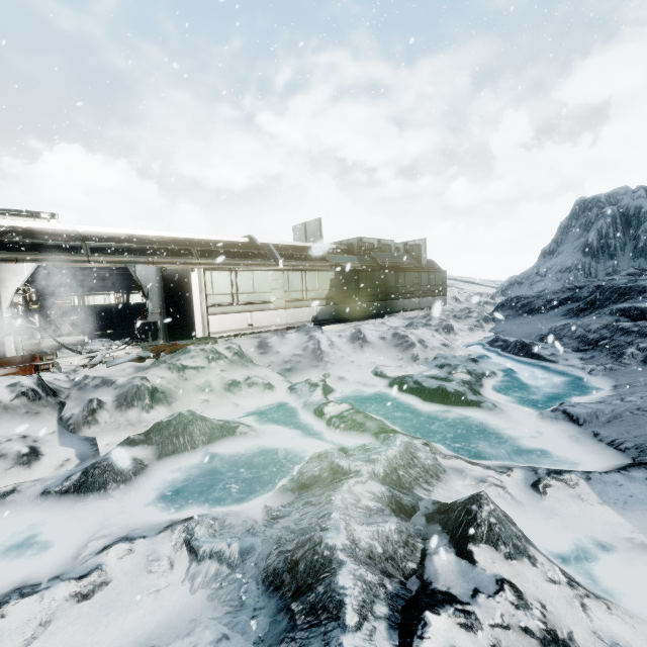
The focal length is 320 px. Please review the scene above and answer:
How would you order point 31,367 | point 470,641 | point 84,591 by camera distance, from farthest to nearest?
point 31,367, point 84,591, point 470,641

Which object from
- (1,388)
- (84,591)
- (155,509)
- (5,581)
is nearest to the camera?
(84,591)

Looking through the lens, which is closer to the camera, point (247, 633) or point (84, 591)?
point (247, 633)

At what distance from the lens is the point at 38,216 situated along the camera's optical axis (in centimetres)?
1370

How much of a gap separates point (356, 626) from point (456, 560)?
1.16 metres

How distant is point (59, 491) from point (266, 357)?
7033 millimetres

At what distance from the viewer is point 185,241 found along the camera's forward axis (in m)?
14.5

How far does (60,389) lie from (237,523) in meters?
6.37

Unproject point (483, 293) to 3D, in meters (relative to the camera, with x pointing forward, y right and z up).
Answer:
(32.03, 15.87, 2.95)

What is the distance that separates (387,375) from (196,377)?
5466 millimetres

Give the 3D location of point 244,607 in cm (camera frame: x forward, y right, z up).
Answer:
(282, -69, -247)

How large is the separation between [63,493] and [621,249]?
39.0 m

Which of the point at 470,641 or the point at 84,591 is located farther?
the point at 84,591

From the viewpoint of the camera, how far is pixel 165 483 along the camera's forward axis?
512cm

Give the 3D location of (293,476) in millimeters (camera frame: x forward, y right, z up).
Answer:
(4738, -437, -2243)

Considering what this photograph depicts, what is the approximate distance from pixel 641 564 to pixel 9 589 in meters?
6.27

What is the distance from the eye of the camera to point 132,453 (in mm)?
5469

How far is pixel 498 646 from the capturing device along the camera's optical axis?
2.20 m

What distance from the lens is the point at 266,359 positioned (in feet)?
36.7

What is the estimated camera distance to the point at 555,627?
7.82 feet

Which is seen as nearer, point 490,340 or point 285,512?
point 285,512

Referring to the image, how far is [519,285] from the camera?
33281mm

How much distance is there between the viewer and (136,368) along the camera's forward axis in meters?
9.29
